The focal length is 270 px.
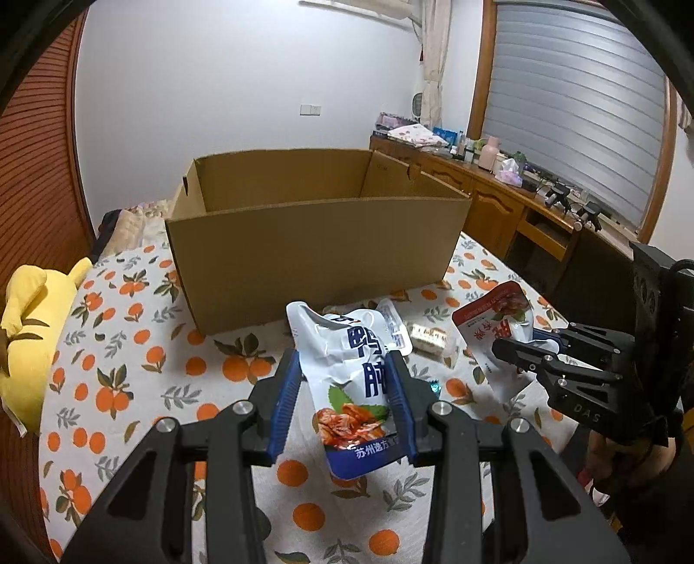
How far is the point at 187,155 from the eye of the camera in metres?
1.544

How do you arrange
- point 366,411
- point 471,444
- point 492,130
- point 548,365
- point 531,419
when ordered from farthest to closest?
1. point 492,130
2. point 531,419
3. point 548,365
4. point 366,411
5. point 471,444

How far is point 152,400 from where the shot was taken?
165 millimetres

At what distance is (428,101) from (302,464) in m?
2.318

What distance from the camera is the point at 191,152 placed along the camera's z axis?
1543 mm

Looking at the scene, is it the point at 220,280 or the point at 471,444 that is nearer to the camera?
the point at 471,444

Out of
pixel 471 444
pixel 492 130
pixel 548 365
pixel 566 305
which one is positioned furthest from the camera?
pixel 492 130

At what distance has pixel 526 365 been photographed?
15.5cm

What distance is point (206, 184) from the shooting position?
338mm

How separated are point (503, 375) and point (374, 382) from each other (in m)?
0.146

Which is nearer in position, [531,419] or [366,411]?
[366,411]

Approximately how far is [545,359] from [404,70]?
2.615 metres

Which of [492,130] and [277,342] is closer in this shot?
[277,342]

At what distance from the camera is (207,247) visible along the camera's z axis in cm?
17.6

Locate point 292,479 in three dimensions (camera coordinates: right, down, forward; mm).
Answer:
(-36, 129, 144)

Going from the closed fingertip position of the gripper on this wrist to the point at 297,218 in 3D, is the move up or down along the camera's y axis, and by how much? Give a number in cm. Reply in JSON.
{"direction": "up", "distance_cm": 8.7}

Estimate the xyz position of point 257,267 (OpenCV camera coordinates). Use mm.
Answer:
(-71, -17, 208)

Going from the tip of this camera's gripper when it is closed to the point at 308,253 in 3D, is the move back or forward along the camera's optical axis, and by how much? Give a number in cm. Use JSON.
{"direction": "forward", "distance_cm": 9.0}

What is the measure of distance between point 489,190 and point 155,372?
1572 mm

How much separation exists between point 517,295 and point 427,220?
11.9cm

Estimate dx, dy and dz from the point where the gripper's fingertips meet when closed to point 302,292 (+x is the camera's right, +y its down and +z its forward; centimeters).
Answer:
(-4.0, -3.1, 11.7)

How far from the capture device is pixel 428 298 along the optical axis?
0.315 meters

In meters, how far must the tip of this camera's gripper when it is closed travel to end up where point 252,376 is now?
0.115

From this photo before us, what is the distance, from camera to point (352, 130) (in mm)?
2022

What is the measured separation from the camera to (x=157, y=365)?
0.630ft

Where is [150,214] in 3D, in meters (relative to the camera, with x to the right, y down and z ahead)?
(-0.879, -0.330, 0.938)

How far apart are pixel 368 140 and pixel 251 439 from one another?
2.494 m
